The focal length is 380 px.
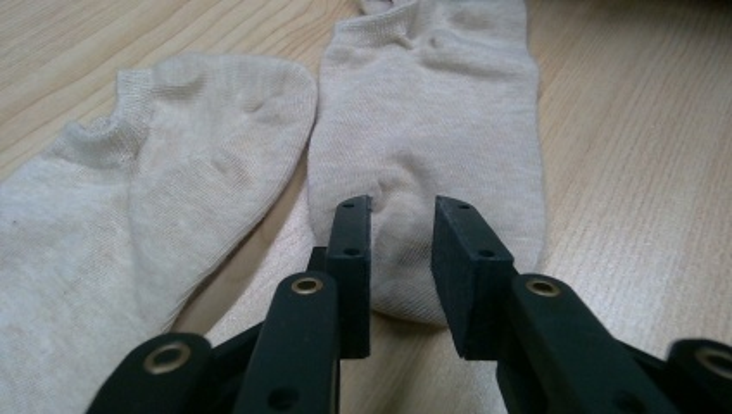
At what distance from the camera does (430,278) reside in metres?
0.096

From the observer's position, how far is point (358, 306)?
0.073 metres

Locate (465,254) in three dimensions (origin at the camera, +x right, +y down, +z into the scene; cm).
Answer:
(1.9, 0.9, 7.3)

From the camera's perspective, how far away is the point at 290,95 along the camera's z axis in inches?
5.78

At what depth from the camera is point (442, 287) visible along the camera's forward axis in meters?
0.087

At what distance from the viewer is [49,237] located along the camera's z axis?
0.391ft

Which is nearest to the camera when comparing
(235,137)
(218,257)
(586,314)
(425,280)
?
(586,314)

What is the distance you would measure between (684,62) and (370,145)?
0.145 m

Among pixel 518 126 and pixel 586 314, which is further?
pixel 518 126

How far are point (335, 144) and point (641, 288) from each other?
0.103 m

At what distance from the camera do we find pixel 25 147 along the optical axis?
13.6cm

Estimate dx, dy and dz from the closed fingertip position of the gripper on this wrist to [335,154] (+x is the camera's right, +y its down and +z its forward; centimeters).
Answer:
(-1.9, -2.4, 0.3)

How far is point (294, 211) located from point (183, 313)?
4.4 centimetres

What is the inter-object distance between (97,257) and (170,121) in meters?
0.055

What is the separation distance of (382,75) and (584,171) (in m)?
0.081

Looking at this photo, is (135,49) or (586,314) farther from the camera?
(135,49)

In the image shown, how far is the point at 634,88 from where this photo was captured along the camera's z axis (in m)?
0.150

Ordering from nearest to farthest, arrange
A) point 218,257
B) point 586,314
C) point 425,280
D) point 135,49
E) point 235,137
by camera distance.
point 586,314 → point 425,280 → point 218,257 → point 235,137 → point 135,49

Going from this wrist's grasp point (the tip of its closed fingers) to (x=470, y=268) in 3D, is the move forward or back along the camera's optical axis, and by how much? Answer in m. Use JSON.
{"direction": "back", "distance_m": 0.042}

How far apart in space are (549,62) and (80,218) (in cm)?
18.6

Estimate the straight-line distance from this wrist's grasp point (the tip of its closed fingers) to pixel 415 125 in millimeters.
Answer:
37

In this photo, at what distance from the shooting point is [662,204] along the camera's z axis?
12.5cm

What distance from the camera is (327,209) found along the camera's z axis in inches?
4.12

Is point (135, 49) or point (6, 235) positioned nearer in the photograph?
point (6, 235)

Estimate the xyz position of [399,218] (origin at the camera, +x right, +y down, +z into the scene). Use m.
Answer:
(0.009, 0.003, 0.102)

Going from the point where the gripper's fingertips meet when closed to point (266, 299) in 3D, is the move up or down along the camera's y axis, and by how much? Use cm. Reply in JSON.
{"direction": "down", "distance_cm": 2.0}

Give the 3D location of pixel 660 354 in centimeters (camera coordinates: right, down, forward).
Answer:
(8.1, 4.1, 10.3)
